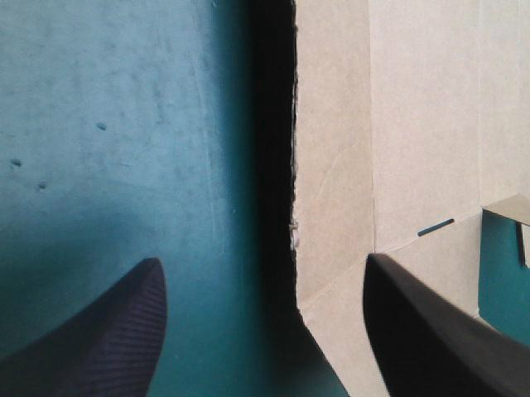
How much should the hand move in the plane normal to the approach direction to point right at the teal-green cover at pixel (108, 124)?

left 0.059 m, then up 0.036 m

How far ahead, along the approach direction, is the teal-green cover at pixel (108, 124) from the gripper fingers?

around 0.054 m

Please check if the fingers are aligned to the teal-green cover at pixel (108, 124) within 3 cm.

no

